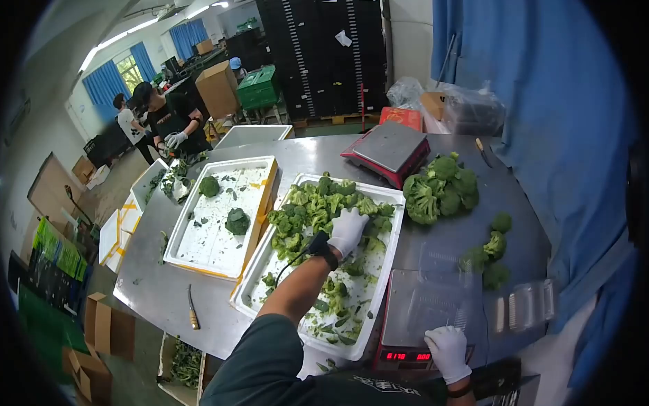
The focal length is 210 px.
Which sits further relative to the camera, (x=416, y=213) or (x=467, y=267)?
(x=416, y=213)

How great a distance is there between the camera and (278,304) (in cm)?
34.9

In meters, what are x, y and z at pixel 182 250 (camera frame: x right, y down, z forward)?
(-0.647, 0.223, 0.800)

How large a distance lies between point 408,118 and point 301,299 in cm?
141.2

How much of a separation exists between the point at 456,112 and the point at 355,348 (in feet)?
3.925

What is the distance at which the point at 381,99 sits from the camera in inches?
86.76

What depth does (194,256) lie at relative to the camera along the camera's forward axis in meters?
0.770

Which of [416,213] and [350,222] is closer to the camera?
[350,222]

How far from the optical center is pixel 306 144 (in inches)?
43.58

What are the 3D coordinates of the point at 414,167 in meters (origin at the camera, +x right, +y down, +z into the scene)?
(0.394, -0.153, 0.866)

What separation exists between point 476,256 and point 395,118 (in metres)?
1.143

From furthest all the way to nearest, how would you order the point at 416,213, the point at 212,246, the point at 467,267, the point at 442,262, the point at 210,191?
1. the point at 210,191
2. the point at 212,246
3. the point at 416,213
4. the point at 442,262
5. the point at 467,267

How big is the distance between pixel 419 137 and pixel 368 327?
2.665 ft

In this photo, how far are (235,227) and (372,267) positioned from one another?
0.515 m

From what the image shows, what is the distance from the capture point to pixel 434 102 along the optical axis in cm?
122.4

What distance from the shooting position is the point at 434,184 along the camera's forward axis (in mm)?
703

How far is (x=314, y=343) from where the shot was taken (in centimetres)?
49.9

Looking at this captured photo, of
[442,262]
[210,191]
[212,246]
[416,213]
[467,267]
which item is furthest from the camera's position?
[210,191]

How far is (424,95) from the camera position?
1.402 metres

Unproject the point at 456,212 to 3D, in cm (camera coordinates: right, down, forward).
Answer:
(54.3, 4.5, 75.0)

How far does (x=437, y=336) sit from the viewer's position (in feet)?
1.209

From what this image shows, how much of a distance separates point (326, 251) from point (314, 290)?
9.9 cm

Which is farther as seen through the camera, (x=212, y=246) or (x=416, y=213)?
(x=212, y=246)
